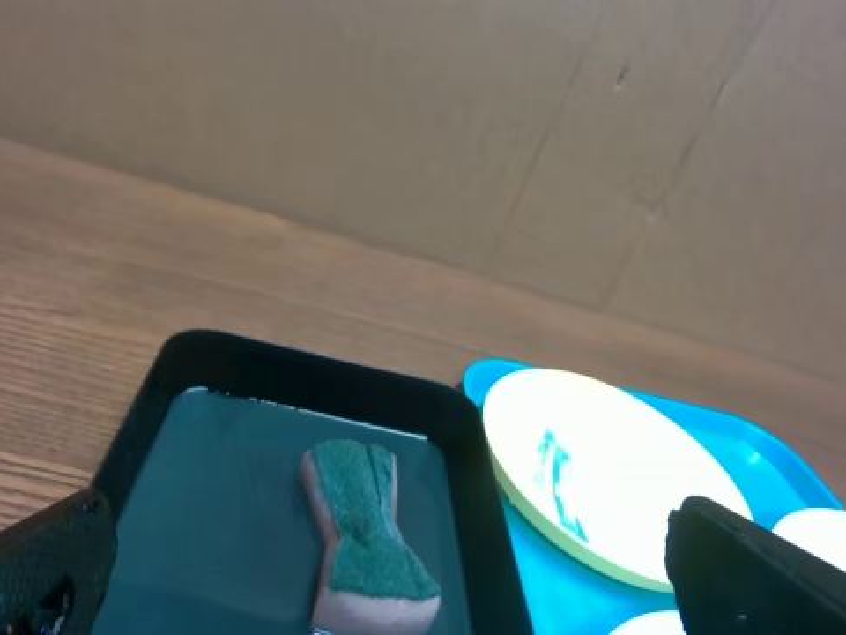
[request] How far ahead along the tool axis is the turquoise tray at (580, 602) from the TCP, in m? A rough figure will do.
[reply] Around 0.13 m forward.
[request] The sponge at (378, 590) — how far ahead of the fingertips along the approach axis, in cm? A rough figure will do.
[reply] 10 cm along the approach axis.
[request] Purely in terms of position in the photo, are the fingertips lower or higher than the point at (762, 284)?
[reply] The fingertips are lower in the photo.
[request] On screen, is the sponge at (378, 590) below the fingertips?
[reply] Yes.
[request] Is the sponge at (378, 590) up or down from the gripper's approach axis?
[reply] The gripper should go down.
